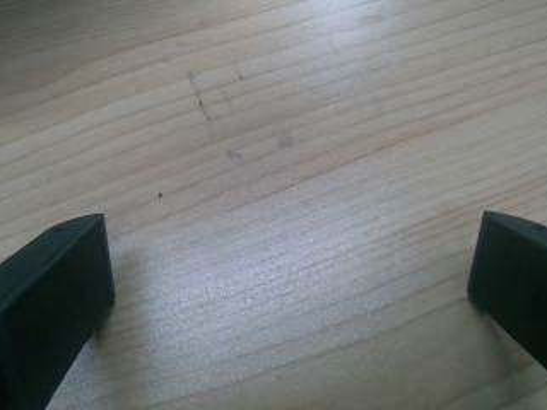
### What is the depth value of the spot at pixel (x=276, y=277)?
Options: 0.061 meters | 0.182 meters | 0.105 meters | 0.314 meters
0.105 meters

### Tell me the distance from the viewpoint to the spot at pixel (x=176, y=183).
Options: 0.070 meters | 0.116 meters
0.116 meters

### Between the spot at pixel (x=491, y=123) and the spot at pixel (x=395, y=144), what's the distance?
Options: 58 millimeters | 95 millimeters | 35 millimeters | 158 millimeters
35 millimeters

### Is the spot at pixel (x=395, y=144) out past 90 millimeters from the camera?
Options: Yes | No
Yes

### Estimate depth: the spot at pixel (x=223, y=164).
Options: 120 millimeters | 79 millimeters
120 millimeters

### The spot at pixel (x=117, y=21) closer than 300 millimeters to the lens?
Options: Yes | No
Yes

